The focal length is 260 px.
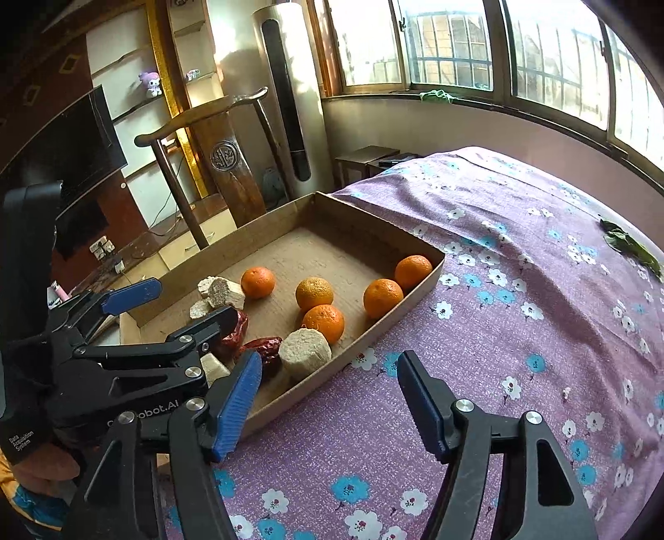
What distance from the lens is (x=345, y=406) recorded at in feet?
0.574

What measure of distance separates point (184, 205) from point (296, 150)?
1329 millimetres

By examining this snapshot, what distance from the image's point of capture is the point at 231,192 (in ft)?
2.368

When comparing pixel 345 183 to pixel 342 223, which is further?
pixel 345 183

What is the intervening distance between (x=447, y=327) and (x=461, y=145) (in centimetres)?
134.4

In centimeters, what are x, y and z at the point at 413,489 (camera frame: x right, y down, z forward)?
(5.6, 13.3, 12.0)

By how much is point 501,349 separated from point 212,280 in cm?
29.4

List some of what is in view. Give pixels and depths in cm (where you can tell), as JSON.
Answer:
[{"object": "small pale crumb", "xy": [566, 392]}, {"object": "purple flowered cloth", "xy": [477, 315], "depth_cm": 21.0}, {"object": "shallow cardboard tray", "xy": [419, 286], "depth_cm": 20.1}]

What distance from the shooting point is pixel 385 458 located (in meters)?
0.142

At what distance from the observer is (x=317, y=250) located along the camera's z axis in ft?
0.981

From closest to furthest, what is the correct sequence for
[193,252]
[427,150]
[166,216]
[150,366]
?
1. [150,366]
2. [427,150]
3. [193,252]
4. [166,216]

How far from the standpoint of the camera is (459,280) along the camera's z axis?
24.4cm

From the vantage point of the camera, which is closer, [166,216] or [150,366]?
[150,366]

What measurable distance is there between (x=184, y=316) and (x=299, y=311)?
5.33 inches

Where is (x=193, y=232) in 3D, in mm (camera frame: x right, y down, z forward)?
(-409, -163, 682)

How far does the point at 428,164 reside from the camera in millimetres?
455

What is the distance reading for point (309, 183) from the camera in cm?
186.1

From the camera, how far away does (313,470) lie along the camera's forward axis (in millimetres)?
143
